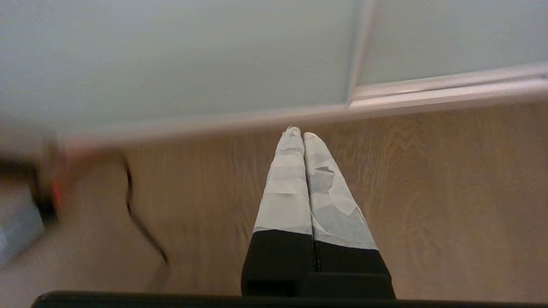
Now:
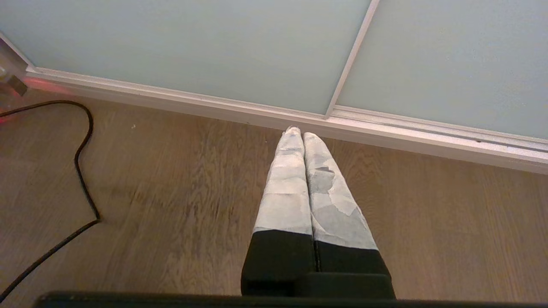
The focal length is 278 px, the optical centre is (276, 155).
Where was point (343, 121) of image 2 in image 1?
[369, 101]
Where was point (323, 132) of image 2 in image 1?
[349, 117]
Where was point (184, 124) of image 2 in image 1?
[208, 146]
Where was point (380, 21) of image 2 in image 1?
[383, 12]
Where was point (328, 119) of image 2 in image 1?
[350, 106]
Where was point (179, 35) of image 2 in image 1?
[170, 82]
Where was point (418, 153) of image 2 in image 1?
[465, 109]
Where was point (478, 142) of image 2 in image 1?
[543, 78]
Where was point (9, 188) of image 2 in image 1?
[88, 244]
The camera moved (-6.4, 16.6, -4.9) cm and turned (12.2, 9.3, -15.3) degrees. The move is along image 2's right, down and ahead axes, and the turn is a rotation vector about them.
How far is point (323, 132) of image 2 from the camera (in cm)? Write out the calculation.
Match in image 1: (349, 117)
Lens distortion: small
Corrected for the turn = (349, 117) rotated by (-12.2, -9.3, 15.3) degrees = (302, 190)
Parallax in y = 190 - 132 = 58 px
Pixels from centre = 190 - 155 = 35 px
Depth = (focal length * move down - pixels from centre * move ahead) / parallax = (278 * 16.6 - 35 * (-4.9)) / 58 = (4614.8 - (-171.5)) / 58 = 4786.3 / 58 = 82.5 cm
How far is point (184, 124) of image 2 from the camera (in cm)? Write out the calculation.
Match in image 1: (208, 146)
Lens distortion: small
Corrected for the turn = (208, 146) rotated by (-12.2, -9.3, 15.3) degrees = (154, 181)
Parallax in y = 181 - 124 = 57 px
Pixels from centre = 181 - 155 = 26 px
Depth = (focal length * move down - pixels from centre * move ahead) / parallax = (278 * 16.6 - 26 * (-4.9)) / 57 = (4614.8 - (-127.4)) / 57 = 4742.2 / 57 = 83.2 cm
